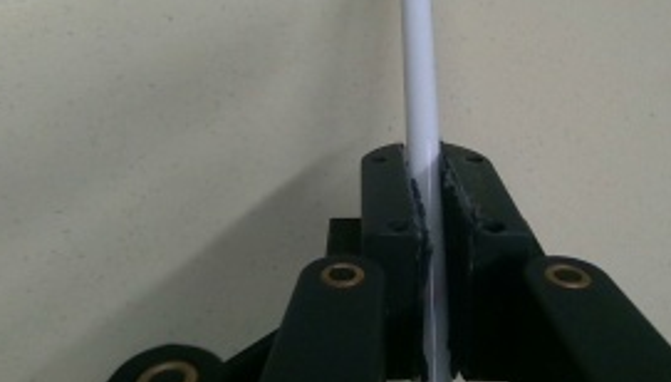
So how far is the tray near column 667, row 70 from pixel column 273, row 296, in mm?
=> About 132 mm apart.
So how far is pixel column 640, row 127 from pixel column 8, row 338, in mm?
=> About 159 mm apart.
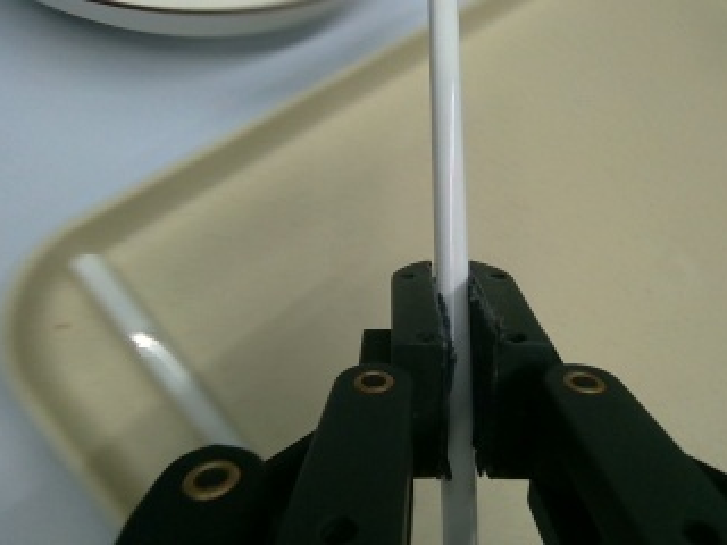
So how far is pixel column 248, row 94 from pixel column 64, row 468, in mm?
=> About 138 mm apart.
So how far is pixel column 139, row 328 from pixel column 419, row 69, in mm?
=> About 147 mm apart.
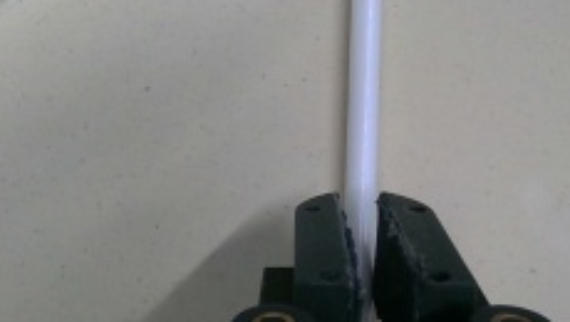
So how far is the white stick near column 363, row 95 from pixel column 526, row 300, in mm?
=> About 61 mm apart.
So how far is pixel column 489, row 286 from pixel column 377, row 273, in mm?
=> About 41 mm apart.
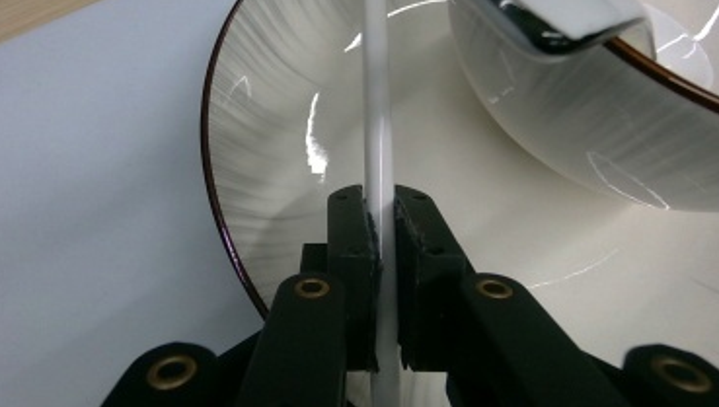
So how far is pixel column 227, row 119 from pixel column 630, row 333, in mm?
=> About 124 mm apart.
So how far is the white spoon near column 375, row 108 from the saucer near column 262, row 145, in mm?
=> About 34 mm apart.
